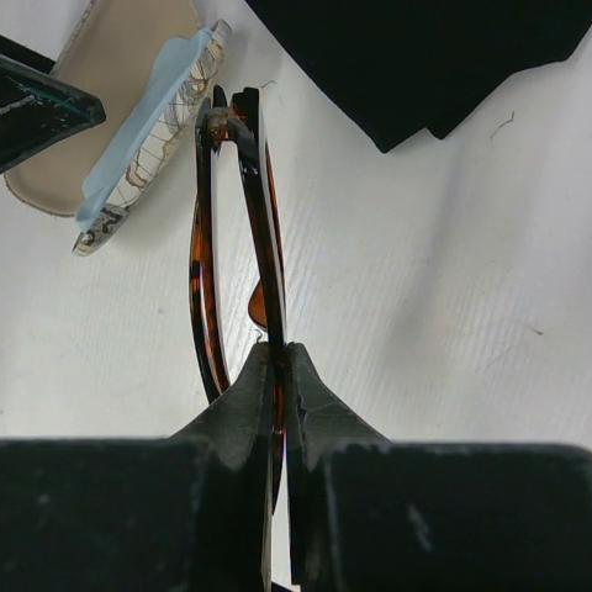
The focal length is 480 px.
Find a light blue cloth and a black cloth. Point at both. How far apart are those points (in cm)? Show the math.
Light blue cloth: pixel (179, 54), depth ≈ 29.2 cm
Black cloth: pixel (406, 67), depth ≈ 24.6 cm
Offset across the image ≈ 13.1 cm
Depth offset = 29.2 - 24.6 = 4.6 cm
Distance = sqrt(offset across the image^2 + depth offset^2) = sqrt(13.1^2 + 4.6^2) = 13.9 cm
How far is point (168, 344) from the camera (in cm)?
32.1
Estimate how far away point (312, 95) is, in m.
0.280
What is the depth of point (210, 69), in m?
0.249
